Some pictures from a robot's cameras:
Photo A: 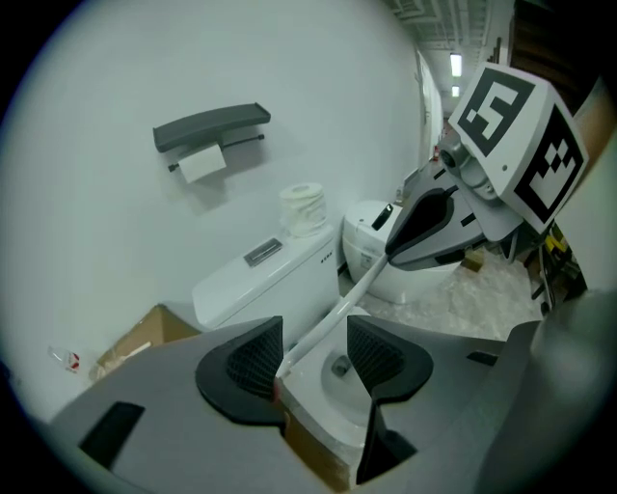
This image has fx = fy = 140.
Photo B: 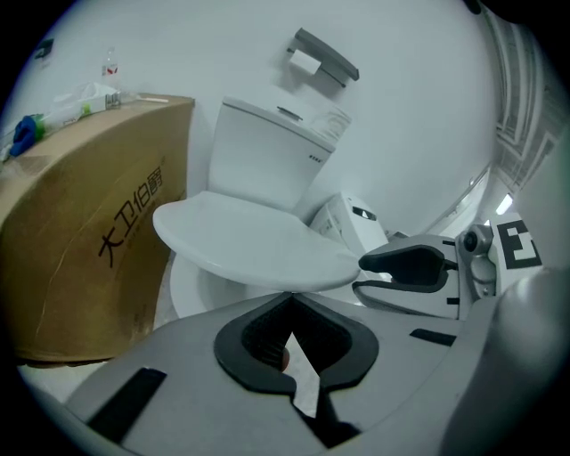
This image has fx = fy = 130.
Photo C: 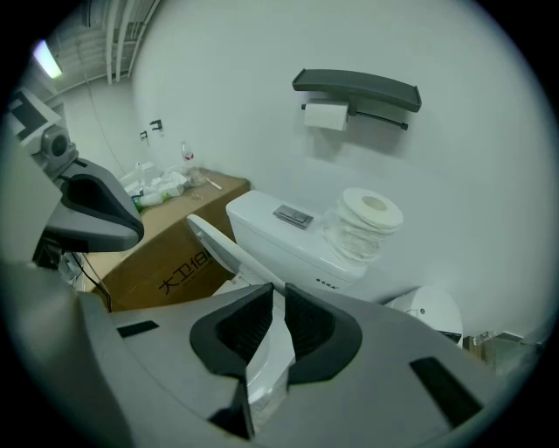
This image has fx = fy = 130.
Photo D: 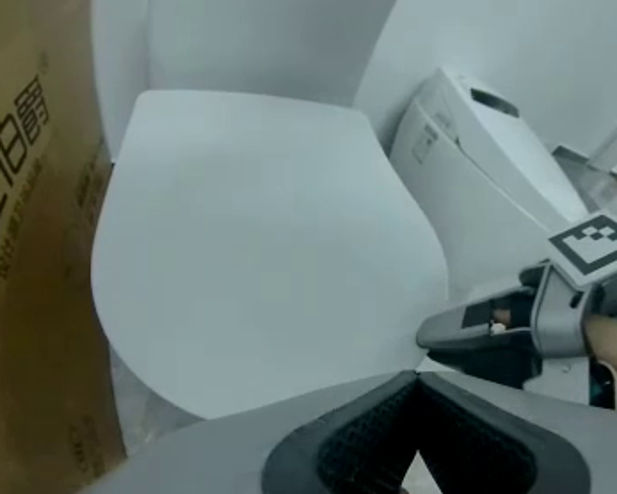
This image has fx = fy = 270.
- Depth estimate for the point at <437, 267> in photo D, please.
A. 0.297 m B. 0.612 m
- A
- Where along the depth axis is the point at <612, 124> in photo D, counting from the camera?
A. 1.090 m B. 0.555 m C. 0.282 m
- A
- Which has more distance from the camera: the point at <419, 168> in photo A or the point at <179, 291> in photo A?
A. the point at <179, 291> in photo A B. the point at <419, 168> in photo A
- B
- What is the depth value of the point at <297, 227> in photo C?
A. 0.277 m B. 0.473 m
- A
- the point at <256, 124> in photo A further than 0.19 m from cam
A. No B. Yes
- B
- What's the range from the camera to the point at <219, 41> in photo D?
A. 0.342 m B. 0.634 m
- A
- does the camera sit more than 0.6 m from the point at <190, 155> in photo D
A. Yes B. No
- B
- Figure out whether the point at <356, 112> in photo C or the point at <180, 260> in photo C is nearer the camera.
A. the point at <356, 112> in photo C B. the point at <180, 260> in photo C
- A
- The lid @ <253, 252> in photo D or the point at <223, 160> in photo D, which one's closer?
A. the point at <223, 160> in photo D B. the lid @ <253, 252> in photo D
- B
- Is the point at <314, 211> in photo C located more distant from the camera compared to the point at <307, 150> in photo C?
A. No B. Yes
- B
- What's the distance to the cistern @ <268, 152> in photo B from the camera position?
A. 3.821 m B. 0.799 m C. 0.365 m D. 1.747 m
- C
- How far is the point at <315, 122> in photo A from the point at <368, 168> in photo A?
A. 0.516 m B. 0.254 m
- A
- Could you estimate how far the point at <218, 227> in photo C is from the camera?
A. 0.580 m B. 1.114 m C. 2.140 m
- A
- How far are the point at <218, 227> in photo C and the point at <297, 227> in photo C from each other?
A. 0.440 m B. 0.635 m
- A
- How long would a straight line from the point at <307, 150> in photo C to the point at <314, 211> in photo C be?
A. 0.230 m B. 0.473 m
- A
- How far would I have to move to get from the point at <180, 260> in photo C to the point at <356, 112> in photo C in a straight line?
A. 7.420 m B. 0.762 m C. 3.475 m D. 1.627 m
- B
